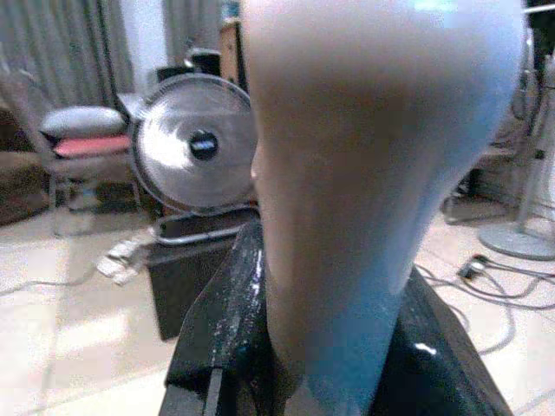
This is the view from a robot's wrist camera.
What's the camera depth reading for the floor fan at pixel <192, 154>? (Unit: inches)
The floor fan at pixel <192, 154> sits about 40.8 inches away.
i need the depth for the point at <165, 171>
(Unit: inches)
Approximately 40.3 inches.
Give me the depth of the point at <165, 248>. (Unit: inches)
Estimated at 41.1 inches.
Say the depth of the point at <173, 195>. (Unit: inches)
40.9 inches, roughly.
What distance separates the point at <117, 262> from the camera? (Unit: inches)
Close to 56.8 inches.
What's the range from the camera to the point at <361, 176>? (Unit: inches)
Estimated at 2.0 inches.
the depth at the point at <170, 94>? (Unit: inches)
Estimated at 40.3 inches.
